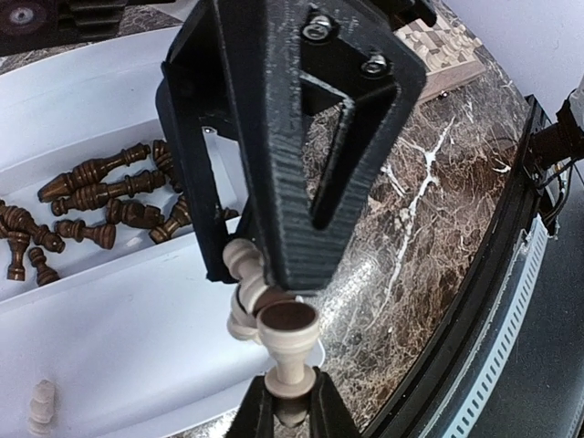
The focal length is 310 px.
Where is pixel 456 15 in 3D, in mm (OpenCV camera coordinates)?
(351, -417, 478)

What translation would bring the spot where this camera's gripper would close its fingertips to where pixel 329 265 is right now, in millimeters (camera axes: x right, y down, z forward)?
(9, -43, -13)

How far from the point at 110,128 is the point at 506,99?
600mm

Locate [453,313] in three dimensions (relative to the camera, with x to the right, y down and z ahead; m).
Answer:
(0.165, 0.090, 0.265)

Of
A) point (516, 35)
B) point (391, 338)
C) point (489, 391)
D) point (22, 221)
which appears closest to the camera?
point (22, 221)

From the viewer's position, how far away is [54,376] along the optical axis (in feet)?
0.482

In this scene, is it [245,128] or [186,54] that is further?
[186,54]

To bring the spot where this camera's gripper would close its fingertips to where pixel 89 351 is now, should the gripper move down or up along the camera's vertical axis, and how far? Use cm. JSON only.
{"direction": "down", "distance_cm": 3.0}

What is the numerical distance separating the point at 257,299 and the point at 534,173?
0.508 m

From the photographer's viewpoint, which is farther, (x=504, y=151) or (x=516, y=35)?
(x=516, y=35)

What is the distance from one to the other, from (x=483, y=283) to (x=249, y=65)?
1.101 feet

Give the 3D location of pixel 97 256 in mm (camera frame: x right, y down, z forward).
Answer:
(-121, 24, 177)

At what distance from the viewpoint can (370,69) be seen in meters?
0.079

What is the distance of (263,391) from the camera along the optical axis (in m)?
0.078

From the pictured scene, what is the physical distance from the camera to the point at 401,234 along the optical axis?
0.871 ft

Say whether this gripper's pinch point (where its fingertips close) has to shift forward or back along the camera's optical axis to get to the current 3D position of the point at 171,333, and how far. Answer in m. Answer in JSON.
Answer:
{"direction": "forward", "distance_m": 0.090}

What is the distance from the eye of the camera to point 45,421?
4.97 inches

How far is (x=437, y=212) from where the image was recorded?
0.289 meters

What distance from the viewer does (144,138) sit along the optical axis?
19.5cm

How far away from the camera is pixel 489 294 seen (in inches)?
11.38

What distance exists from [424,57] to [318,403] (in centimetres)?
38.9

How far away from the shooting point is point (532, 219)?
1.188 feet

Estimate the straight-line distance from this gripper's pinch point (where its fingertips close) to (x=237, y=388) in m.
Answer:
0.108

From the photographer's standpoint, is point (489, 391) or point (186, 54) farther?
point (489, 391)

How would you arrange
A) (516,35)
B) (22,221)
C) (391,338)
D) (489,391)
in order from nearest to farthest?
(22,221), (391,338), (489,391), (516,35)

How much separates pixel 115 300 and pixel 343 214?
164 mm

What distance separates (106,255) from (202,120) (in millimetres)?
127
